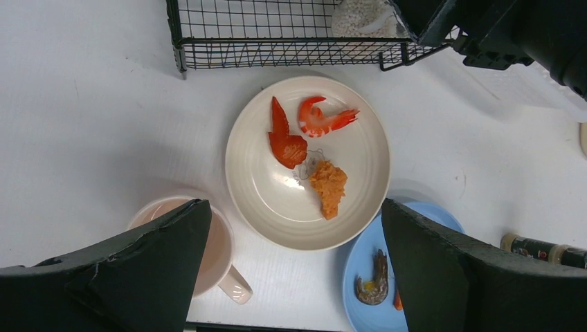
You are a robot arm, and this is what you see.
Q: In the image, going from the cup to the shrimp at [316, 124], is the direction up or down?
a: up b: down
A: a
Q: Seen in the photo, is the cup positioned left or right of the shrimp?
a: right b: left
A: b
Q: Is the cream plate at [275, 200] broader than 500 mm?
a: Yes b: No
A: b
